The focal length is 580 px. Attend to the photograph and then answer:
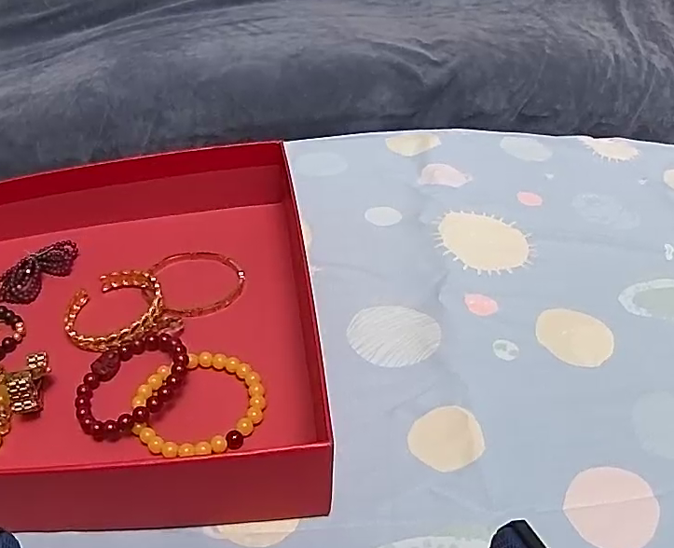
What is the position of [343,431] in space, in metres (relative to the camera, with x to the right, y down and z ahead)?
(0.004, 0.070, 0.250)

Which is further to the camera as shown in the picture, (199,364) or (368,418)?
(199,364)

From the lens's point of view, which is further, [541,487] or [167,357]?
[167,357]

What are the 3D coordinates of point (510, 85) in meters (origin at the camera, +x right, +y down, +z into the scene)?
(0.291, -0.318, 0.899)

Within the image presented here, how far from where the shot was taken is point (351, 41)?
0.884 m

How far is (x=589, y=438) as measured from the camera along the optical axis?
246mm

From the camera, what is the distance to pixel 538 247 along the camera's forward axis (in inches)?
14.35

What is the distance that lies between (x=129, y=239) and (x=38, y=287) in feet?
0.228

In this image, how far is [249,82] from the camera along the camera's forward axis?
2.749 ft

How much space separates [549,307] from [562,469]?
11.0 centimetres

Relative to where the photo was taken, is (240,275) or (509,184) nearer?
(240,275)

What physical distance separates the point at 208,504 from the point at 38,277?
8.34 inches

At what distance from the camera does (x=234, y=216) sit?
15.18 inches

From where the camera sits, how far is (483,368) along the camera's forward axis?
281mm

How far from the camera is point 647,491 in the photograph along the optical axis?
0.223m

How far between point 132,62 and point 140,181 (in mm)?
574

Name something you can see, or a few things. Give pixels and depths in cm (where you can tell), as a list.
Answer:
- shallow red box (86,497): 18.6 cm
- thin gold bangle (199,284)

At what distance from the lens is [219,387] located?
0.268 m
